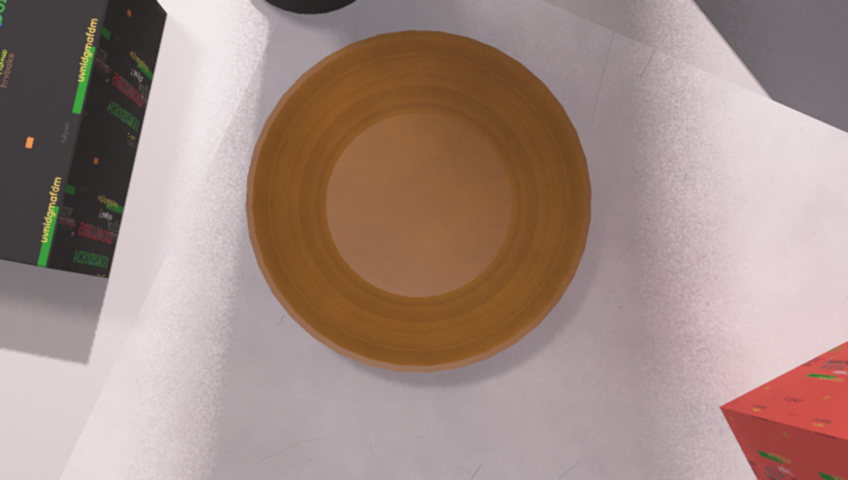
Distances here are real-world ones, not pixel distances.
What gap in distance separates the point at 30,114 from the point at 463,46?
19.0cm

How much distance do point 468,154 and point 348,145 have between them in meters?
0.058

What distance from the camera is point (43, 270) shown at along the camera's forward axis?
441 mm

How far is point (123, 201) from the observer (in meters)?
0.440

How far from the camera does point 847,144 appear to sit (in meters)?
0.447

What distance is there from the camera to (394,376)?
0.436 metres

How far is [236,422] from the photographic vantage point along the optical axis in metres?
0.434

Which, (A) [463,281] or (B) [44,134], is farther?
(A) [463,281]

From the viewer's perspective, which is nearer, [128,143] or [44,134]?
[44,134]

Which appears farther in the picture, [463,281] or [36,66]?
[463,281]

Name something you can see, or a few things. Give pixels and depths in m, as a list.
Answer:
- plate [418, 201]: 0.440 m

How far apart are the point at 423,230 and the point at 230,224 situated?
0.093 metres

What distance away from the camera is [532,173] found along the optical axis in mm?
436

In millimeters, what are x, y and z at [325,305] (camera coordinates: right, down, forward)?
(-45, 30, 423)

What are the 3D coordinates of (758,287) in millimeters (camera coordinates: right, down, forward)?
(160, 23, 441)

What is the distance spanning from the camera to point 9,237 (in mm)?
368

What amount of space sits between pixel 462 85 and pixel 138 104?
153 mm

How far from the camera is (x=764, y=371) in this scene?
17.19 inches
